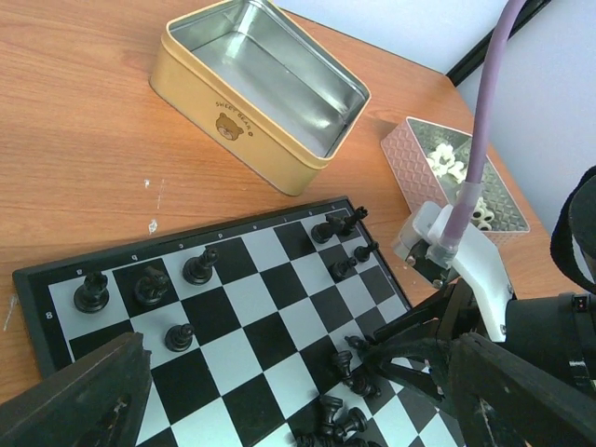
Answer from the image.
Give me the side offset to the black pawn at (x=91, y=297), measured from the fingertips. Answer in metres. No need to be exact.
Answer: Looks like 0.11 m to the left.
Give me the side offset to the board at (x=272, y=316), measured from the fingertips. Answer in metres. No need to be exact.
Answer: Roughly 0.02 m to the left for the board at (x=272, y=316).
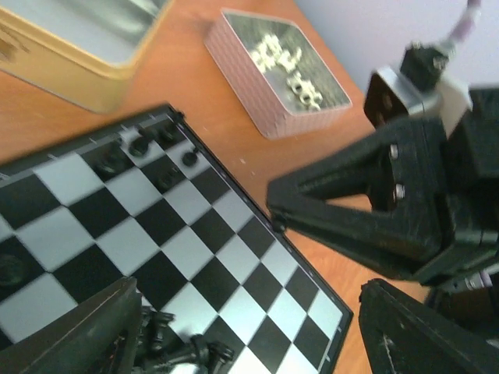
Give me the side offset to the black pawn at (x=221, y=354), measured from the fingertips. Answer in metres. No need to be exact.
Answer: Looks like 0.02 m to the left.
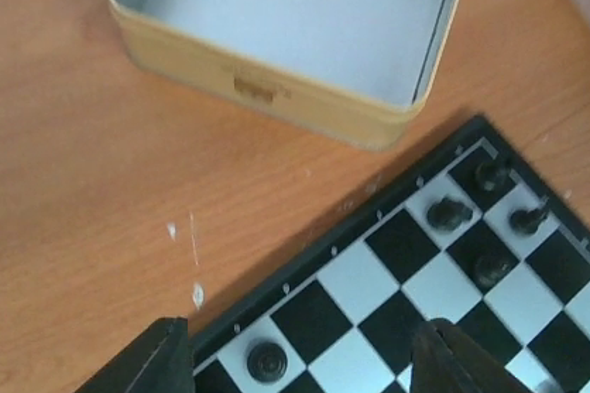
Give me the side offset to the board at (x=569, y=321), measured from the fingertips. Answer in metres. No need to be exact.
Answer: Looks like 0.14 m to the right.
